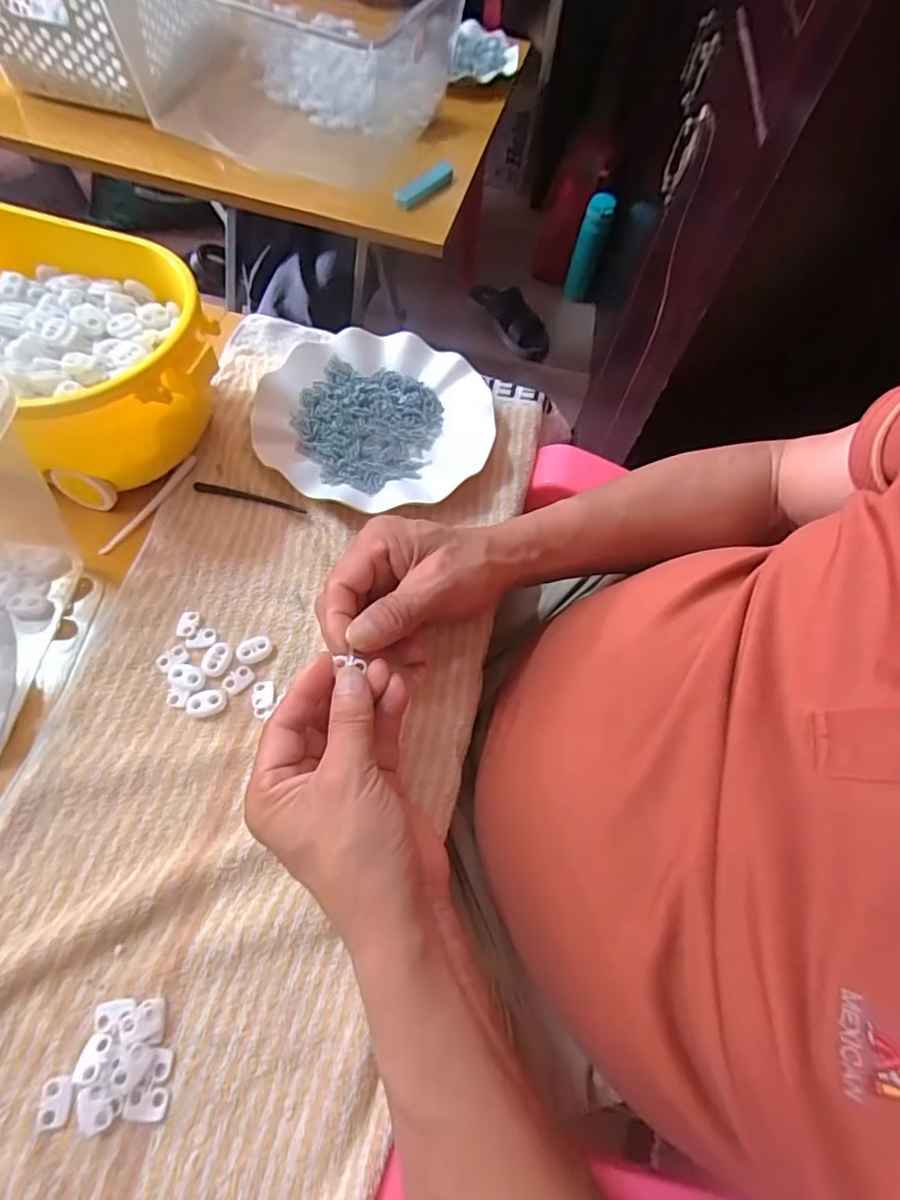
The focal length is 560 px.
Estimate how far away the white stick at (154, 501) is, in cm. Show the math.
Edges: (195, 458), (103, 555)
Actual size parallel to the image plane ≈ 9.5 cm
Size in pixels = √((195 - 103)² + (555 - 458)²) = 134 px
Distance from the camera = focal length × actual size / size in pixels = 560 × 9.5 / 134 = 39.7 cm
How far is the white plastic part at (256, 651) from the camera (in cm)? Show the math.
Edges: (235, 650), (273, 650)
Actual size parallel to the image plane ≈ 2.4 cm
Size in pixels = 273 - 235 = 38 px
Distance from the camera = focal length × actual size / size in pixels = 560 × 2.4 / 38 = 35.4 cm
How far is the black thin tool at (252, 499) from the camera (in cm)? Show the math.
Edges: (193, 485), (305, 509)
Actual size parallel to the image plane ≈ 8.4 cm
Size in pixels = √((305 - 193)² + (509 - 485)²) = 115 px
Distance from the camera = focal length × actual size / size in pixels = 560 × 8.4 / 115 = 40.9 cm
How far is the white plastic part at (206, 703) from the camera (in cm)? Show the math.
Edges: (185, 708), (227, 700)
Actual size parallel to the image plane ≈ 2.7 cm
Size in pixels = √((227 - 185)² + (708 - 700)²) = 43 px
Distance from the camera = focal length × actual size / size in pixels = 560 × 2.7 / 43 = 35.2 cm
